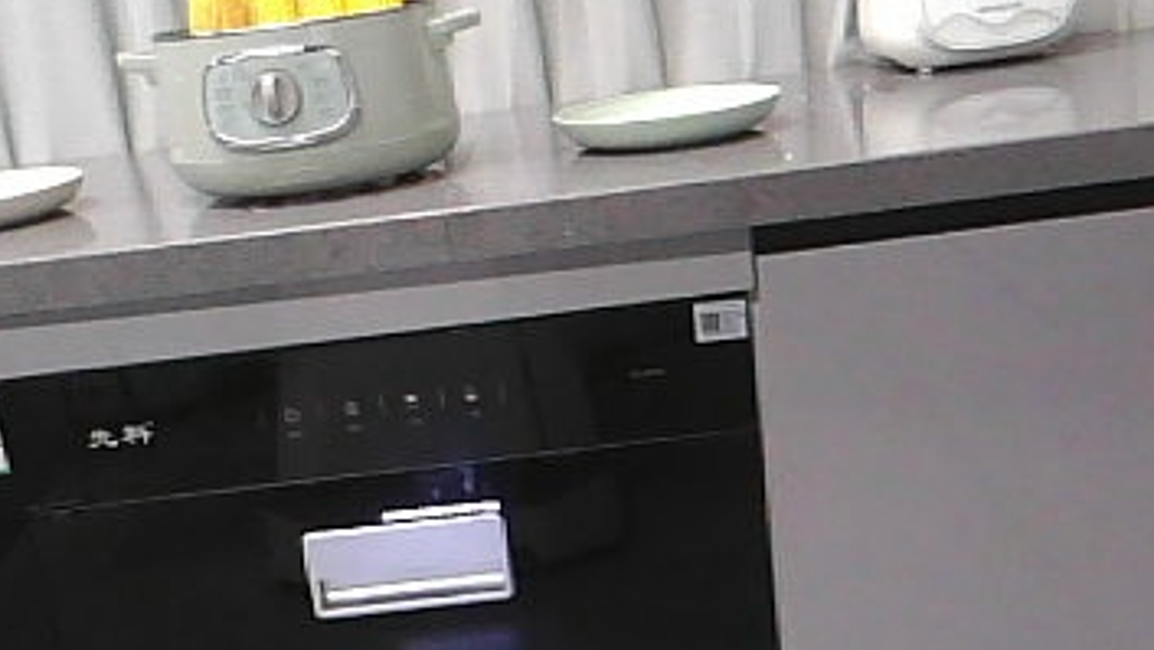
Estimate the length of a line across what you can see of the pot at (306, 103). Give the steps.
True span ≈ 23.3 cm
Opposite edges: (162, 122), (448, 85)
Span in the image = √((448 - 162)² + (122 - 85)²) = 288 px
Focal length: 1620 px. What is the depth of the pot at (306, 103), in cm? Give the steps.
Depth = focal length · true span / span in the image = 1620 · 23.3 / 288 = 131.1 cm
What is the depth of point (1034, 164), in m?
1.18
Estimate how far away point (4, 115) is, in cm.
181.7
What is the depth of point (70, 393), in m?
1.26
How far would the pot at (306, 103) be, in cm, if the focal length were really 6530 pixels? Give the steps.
Depth = focal length · true span / span in the image = 6530 · 23.3 / 288 = 528.3 cm
